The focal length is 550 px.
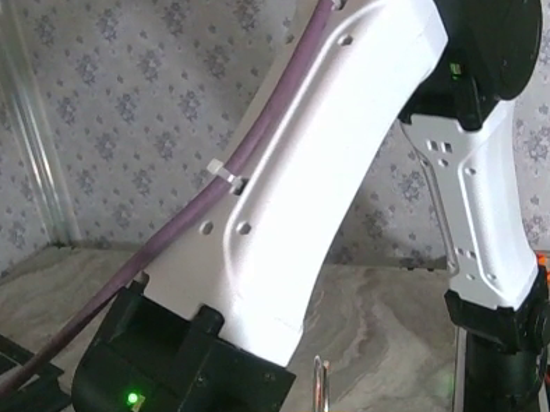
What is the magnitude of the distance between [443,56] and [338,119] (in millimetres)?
91

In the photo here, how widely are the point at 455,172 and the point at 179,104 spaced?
24.30 inches

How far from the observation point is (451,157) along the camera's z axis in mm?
350

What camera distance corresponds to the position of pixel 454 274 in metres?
0.44

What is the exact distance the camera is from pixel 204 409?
0.20m

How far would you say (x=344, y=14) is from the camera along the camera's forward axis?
24.4 cm

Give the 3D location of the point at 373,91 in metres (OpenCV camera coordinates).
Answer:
(0.045, -0.051, 0.249)

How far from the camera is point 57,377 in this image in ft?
1.89

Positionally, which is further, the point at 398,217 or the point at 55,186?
the point at 55,186

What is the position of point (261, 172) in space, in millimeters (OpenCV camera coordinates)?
(-5, -13, 228)

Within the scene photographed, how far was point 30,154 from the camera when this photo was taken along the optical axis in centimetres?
98.7

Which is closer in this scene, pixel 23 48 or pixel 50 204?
pixel 23 48

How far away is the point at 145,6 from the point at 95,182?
326 millimetres

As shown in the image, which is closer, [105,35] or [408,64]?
[408,64]

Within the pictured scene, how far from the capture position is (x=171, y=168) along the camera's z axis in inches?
37.19

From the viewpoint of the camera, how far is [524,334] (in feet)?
1.48

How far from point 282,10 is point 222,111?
0.18 meters

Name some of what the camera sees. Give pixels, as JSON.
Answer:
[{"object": "keyring", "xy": [320, 387]}]
